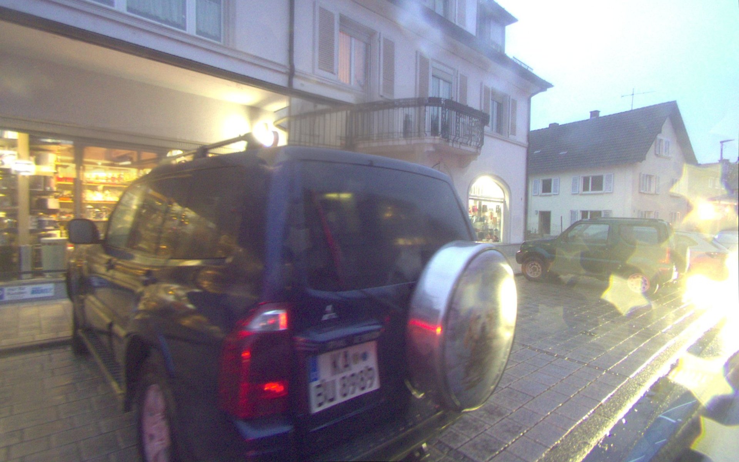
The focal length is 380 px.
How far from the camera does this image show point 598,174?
1201 inches

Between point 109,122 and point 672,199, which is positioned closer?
point 109,122

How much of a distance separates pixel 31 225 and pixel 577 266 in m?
11.0

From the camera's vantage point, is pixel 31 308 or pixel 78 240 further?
pixel 31 308

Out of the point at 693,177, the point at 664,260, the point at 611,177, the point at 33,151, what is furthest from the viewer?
the point at 693,177

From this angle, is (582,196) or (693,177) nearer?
(582,196)

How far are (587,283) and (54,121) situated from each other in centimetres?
1139

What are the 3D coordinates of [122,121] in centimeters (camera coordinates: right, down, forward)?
(-408, -170, 644)

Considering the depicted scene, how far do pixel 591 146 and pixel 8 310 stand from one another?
33.3 meters

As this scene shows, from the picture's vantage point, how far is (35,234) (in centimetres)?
645

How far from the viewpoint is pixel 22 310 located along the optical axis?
532 centimetres

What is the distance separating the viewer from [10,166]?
19.2 ft

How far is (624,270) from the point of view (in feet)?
28.7

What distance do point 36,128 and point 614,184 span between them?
3035cm

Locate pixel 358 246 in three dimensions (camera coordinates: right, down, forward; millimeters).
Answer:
(-39, 139, 2716)

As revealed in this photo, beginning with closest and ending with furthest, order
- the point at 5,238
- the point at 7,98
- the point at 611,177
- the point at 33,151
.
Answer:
the point at 7,98
the point at 5,238
the point at 33,151
the point at 611,177

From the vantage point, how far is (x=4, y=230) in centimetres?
588

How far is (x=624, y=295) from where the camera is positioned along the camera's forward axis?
27.2ft

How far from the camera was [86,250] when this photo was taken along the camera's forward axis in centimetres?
328

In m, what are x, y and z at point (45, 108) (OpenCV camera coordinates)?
(-4.80, -1.71, 5.74)

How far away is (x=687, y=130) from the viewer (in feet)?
92.3

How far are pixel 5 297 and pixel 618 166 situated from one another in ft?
102

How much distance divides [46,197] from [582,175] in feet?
101
